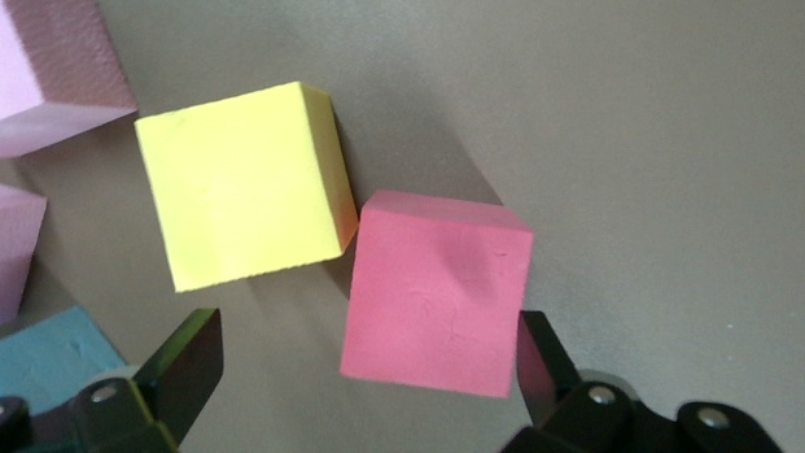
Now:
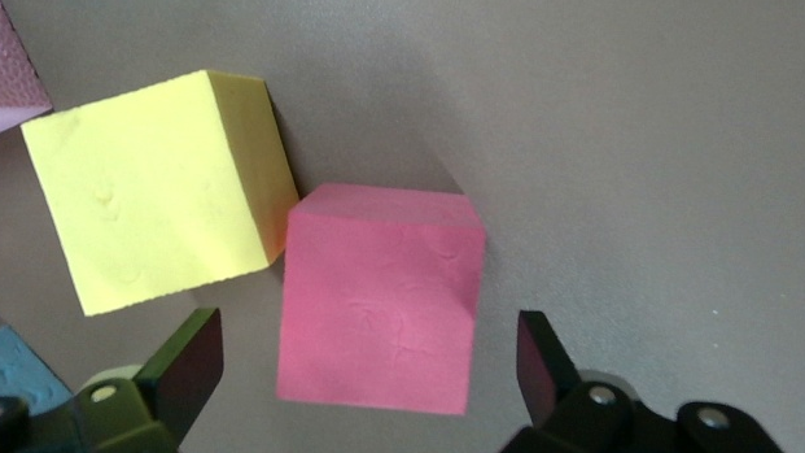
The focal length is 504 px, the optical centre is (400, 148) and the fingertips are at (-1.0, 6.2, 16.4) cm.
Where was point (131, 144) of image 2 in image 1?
[230, 142]
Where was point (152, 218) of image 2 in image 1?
[243, 208]
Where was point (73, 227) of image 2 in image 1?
[174, 212]
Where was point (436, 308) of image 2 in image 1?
[486, 299]
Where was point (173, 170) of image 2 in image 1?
[264, 167]
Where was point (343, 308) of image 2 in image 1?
[405, 295]
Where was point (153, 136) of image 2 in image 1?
[249, 137]
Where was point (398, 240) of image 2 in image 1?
[456, 237]
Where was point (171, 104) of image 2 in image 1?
[267, 109]
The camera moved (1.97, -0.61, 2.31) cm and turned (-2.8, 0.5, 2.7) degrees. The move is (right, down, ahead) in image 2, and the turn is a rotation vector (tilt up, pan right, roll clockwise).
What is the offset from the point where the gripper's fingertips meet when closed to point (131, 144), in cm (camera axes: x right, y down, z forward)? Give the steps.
In image 1: (230, 142)
Lens distortion: small
Corrected for the turn = (230, 142) rotated by (2.8, -0.5, -2.7) degrees = (224, 125)
Parallax in x = 224 - 131 = 93 px
Pixels from centre = 224 - 400 = -176 px
Depth = (focal length · move right - pixels from centre · move ahead) / parallax = (504 · 1.97 - (-176) · 2.31) / 93 = (992.88 - (-406.56)) / 93 = 1399.44 / 93 = 15.0 cm
Right of the camera = (x - centre x) · depth / focal length = (131 - 400) · 15.0 / 504 = -8.0 cm
Down from the camera = (y - centre y) · depth / focal length = (144 - 148) · 15.0 / 504 = -0.1 cm
From the fingertips = (right, down, depth) - fingertips = (-8.0, -0.1, 15.0) - (-1.0, 6.2, 16.4) = (-7.0, -6.3, -1.4) cm
Would the fingertips close on that exact spot? no
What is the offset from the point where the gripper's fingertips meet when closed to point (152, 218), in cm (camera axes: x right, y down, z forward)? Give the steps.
In image 1: (243, 208)
Lens distortion: small
Corrected for the turn = (243, 208) rotated by (2.8, -0.5, -2.7) degrees = (241, 191)
Parallax in x = 241 - 152 = 89 px
Pixels from centre = 241 - 400 = -159 px
Depth = (focal length · move right - pixels from centre · move ahead) / parallax = (504 · 1.97 - (-159) · 2.31) / 89 = (992.88 - (-367.29)) / 89 = 1360.17 / 89 = 15.3 cm
Right of the camera = (x - centre x) · depth / focal length = (152 - 400) · 15.3 / 504 = -7.5 cm
Down from the camera = (y - centre y) · depth / focal length = (218 - 148) · 15.3 / 504 = 2.1 cm
From the fingertips = (right, down, depth) - fingertips = (-7.5, 2.1, 15.3) - (-1.0, 6.2, 16.4) = (-6.5, -4.1, -1.1) cm
Would the fingertips close on that exact spot? no
